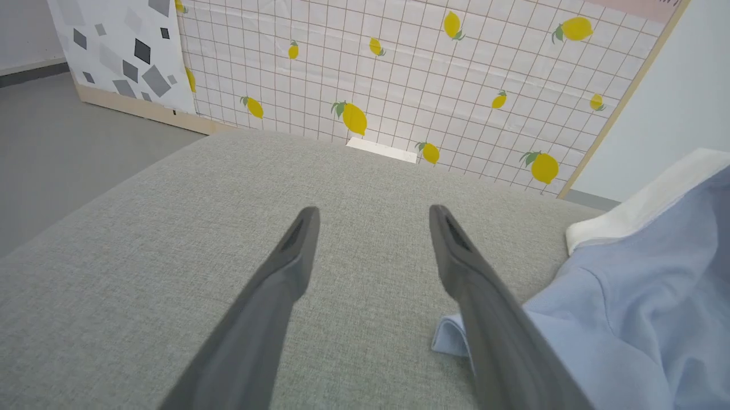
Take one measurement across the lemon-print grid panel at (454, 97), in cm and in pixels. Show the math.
True size ≈ 127.7 cm
Edge pixels: (194, 97), (621, 97)
Apparent size = 621 - 194 = 427 px
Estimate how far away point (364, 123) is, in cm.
86.6
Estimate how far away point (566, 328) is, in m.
0.176
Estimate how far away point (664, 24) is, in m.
0.580
